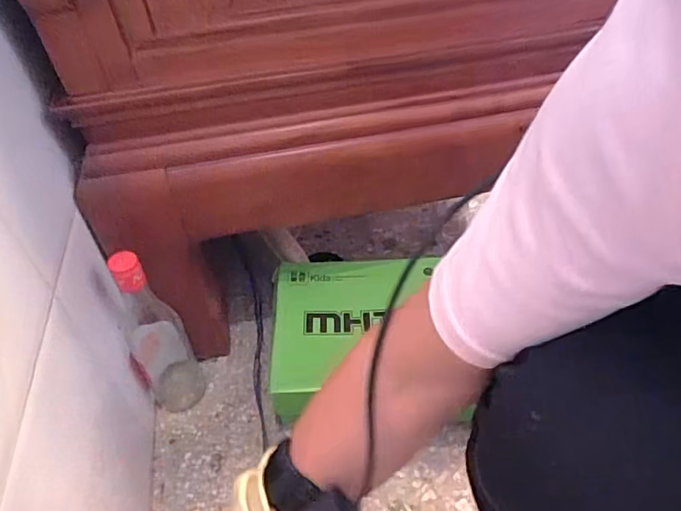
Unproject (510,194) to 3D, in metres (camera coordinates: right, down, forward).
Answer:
(0.074, -0.027, 0.225)

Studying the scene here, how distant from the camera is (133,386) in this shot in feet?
2.037

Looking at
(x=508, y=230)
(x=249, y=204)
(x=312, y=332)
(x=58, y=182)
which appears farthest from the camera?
(x=312, y=332)

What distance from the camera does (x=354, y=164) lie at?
0.568m

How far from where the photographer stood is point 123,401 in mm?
587

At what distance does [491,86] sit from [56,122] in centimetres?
44.0

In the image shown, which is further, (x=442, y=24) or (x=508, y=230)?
(x=442, y=24)

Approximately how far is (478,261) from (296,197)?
359 millimetres

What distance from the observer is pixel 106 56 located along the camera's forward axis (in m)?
0.453

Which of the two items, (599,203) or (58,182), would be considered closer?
(599,203)

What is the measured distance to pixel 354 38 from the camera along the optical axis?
1.623ft

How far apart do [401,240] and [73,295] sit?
1.779ft

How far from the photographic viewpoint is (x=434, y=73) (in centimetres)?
52.9

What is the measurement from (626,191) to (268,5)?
38.4 cm

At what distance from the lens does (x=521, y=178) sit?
0.217m

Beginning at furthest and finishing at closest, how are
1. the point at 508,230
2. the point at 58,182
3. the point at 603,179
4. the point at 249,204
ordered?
1. the point at 249,204
2. the point at 58,182
3. the point at 508,230
4. the point at 603,179

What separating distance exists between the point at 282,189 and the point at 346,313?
0.651 ft

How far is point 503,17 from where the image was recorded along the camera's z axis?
507 millimetres

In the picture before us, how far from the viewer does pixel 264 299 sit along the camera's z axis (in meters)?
0.825

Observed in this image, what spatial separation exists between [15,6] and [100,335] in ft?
1.037

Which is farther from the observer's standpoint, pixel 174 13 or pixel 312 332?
pixel 312 332

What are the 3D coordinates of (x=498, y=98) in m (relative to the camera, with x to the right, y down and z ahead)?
(0.173, -0.172, 0.562)

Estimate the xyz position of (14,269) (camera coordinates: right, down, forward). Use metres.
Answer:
(-0.257, 0.011, 0.404)
